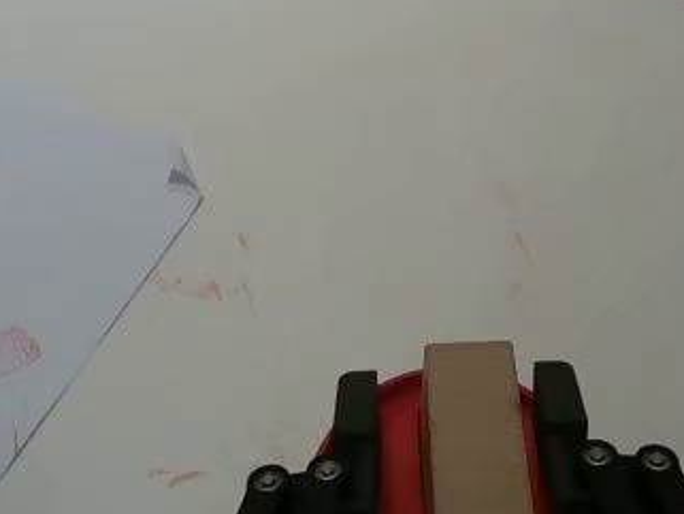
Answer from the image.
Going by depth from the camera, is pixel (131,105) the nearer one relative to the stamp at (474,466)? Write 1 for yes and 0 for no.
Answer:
0
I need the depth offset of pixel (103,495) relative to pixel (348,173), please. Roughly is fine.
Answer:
-42 mm
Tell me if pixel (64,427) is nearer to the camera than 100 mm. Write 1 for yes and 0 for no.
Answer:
0
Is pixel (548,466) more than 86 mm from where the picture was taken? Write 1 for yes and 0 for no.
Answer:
1
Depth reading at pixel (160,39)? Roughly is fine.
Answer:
268 mm
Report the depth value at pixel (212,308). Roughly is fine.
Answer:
221 mm
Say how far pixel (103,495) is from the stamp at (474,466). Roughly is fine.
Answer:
91 mm
